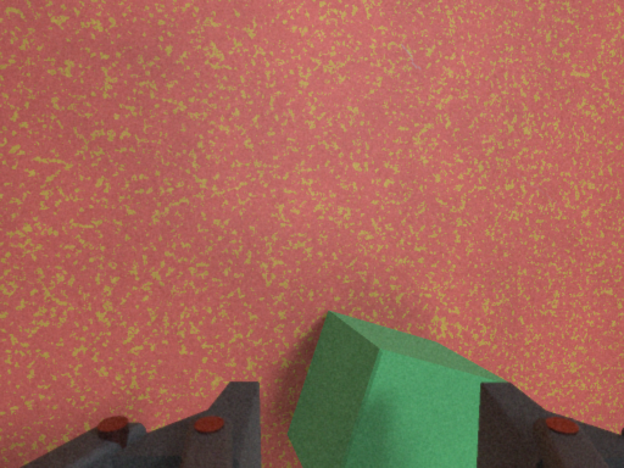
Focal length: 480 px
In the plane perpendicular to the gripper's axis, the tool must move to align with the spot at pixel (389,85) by 1 cm to the right and 8 cm up.
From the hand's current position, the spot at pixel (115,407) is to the left.
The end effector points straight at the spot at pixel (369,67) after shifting 1 cm to the right and 9 cm up.
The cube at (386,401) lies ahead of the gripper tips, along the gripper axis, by 2 cm.
